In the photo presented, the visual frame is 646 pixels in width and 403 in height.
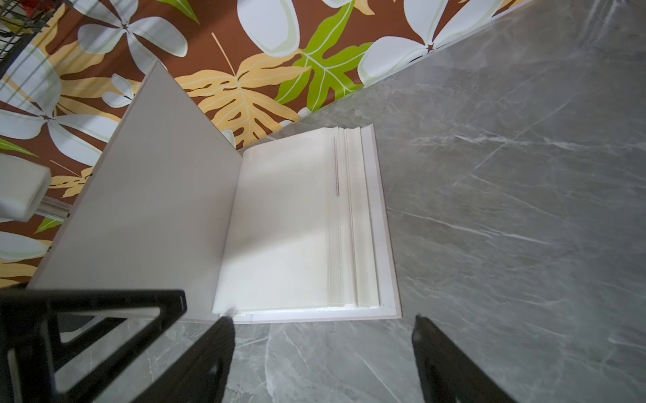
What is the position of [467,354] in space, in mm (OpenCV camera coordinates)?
(120, 118, 185)

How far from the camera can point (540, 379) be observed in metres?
0.16

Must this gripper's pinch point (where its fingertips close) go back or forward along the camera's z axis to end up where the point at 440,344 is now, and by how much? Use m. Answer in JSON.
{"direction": "back", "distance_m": 0.019}

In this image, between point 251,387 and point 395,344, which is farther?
point 251,387

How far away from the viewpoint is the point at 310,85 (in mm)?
406

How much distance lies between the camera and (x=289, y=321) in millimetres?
264

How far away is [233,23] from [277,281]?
341 mm

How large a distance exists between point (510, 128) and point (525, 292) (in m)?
0.16

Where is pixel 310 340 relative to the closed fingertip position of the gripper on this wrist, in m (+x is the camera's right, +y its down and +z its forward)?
(-0.013, 0.090, 0.150)

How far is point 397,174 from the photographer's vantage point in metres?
0.28

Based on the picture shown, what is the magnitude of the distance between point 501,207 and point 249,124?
43.4 centimetres

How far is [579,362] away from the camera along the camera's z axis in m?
0.16

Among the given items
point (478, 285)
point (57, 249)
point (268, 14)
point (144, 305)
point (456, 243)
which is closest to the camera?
point (144, 305)

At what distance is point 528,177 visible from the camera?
218 mm

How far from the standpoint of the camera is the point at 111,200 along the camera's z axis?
191 mm

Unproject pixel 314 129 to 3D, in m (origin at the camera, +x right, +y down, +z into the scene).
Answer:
(-0.012, -0.116, 0.394)

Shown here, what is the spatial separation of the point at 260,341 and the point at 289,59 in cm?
38.6

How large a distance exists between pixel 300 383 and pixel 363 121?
1.059 feet

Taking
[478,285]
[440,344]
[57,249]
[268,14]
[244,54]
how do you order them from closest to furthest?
[440,344]
[57,249]
[478,285]
[268,14]
[244,54]

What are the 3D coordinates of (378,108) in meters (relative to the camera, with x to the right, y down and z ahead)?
(0.086, -0.132, 0.346)

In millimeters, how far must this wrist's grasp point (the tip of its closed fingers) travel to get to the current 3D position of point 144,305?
112

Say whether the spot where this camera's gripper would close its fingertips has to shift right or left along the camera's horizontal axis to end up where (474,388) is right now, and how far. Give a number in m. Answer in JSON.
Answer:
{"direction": "right", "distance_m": 0.040}

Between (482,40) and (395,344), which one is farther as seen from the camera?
(482,40)

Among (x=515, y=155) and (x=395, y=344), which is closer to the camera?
(x=395, y=344)

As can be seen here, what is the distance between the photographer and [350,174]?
31.6 cm

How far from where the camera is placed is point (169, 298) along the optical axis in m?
0.15

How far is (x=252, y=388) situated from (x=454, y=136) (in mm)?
355
